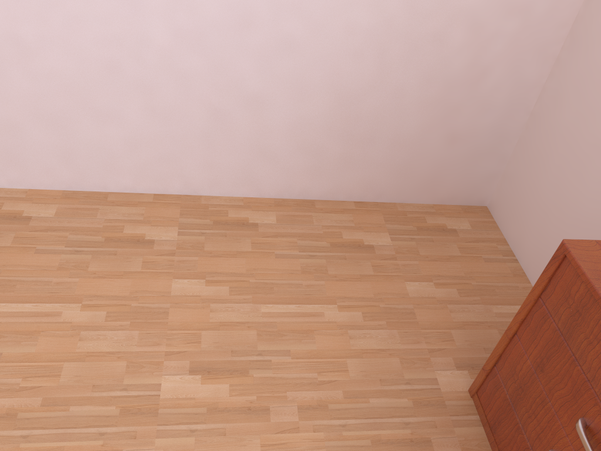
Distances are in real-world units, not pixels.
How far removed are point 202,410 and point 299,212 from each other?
913 millimetres

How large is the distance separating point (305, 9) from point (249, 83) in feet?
1.02

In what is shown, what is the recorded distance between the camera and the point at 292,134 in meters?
1.94

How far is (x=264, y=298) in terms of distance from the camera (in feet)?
5.67

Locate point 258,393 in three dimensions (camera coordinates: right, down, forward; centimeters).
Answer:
(-12, 47, 147)

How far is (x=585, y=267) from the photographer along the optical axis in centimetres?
110

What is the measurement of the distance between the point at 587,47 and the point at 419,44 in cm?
54

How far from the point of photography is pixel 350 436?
141 centimetres

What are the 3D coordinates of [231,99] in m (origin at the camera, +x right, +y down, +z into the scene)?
(-0.24, -0.44, 1.82)

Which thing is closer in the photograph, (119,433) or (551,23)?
(119,433)

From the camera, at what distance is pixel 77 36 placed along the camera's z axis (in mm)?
1623

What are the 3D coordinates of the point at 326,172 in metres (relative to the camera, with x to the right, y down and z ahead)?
(0.10, -0.21, 2.07)

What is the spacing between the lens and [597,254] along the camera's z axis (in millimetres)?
1135

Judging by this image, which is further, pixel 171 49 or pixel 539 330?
pixel 171 49

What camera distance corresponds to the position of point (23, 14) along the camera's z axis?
5.13 feet

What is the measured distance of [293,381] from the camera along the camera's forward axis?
1.51m

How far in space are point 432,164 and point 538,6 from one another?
2.18 ft

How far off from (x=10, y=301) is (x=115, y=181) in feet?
1.97

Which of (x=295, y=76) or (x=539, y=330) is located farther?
(x=295, y=76)

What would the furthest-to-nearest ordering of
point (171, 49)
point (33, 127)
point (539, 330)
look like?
1. point (33, 127)
2. point (171, 49)
3. point (539, 330)

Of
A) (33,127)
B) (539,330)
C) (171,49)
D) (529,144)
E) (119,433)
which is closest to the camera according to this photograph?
(539,330)

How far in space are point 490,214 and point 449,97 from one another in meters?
0.61

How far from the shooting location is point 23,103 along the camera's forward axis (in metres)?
1.75
